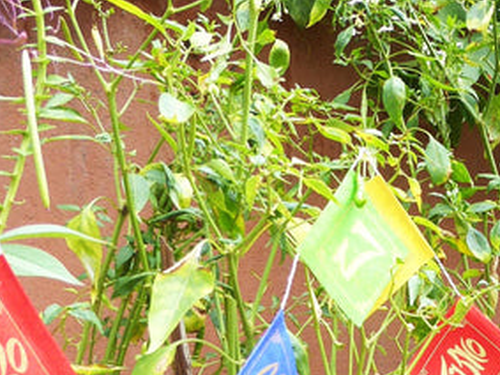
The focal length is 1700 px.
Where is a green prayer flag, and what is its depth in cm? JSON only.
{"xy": [364, 248], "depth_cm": 129.4}
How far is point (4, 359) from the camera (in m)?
1.023
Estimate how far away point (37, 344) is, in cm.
104.6
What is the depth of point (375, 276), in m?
1.291
